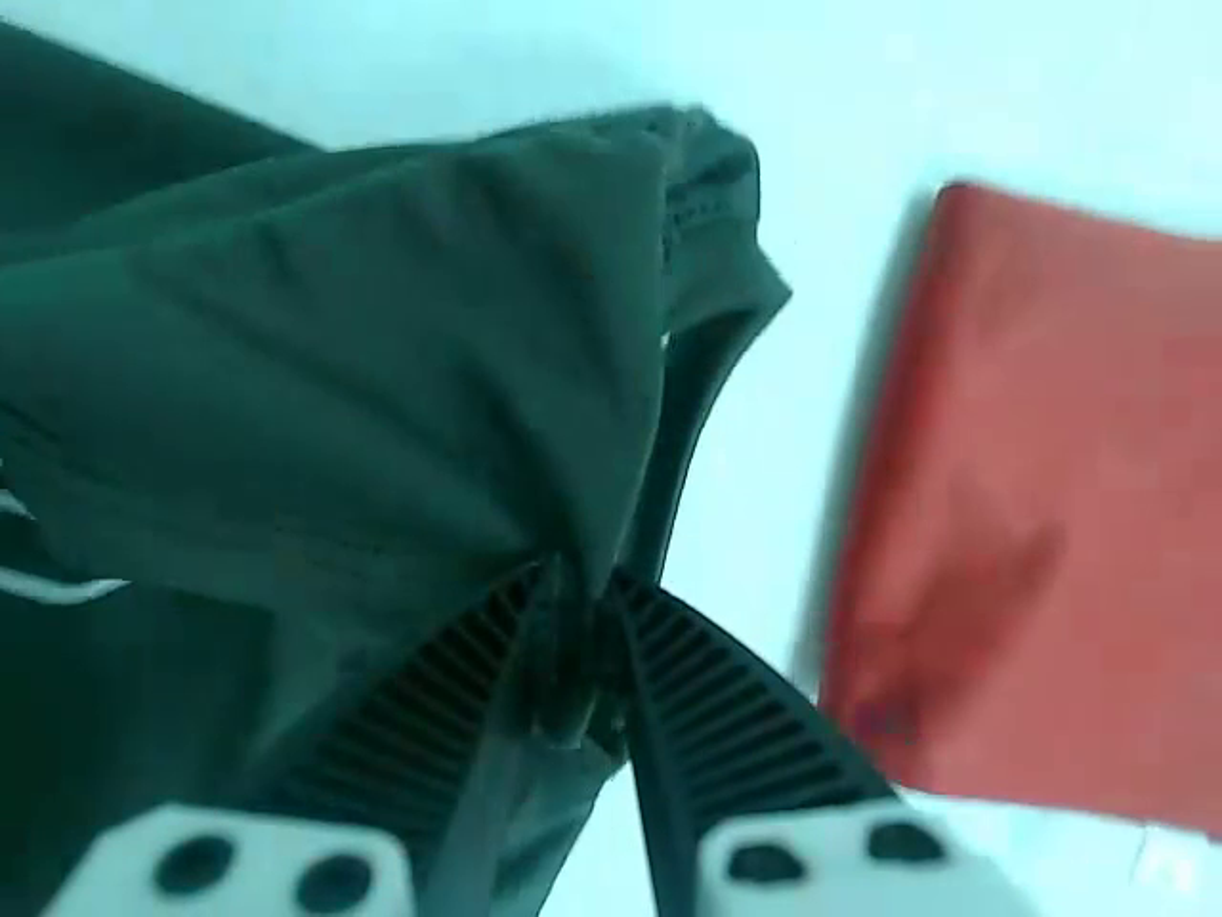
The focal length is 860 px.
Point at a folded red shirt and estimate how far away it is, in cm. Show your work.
Position in the image: (1032, 495)
Opposite edges: (1004, 799), (1096, 216)
Apparent span = √((1096 - 1004)² + (799 - 216)²) = 590 px
Real span ≈ 13.1 cm
Distance = focal length · real span / apparent span = 860 · 13.1 / 590 = 19.1 cm
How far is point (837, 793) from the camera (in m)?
0.09
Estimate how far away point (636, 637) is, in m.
0.11
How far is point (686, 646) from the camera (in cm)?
11.0
